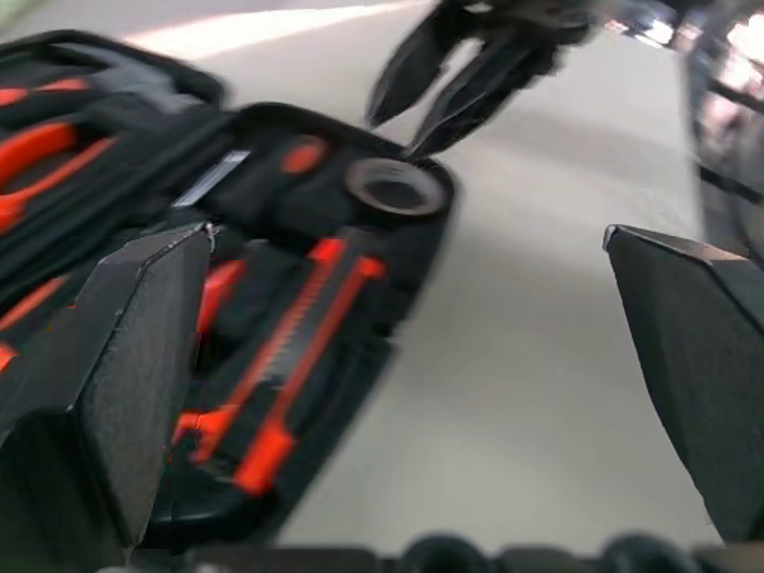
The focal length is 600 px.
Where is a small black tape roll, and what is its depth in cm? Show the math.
Position in the image: (397, 187)
Edges: (347, 174), (446, 202)
Size in pixels = √((446 − 347)² + (202 − 174)²) = 103 px
Physical size ≈ 5.0 cm
Distance = focal length × physical size / size in pixels = 600 × 5.0 / 103 = 29.1 cm
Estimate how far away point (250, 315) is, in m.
0.217
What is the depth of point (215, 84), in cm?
34.4
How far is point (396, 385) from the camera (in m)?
0.226
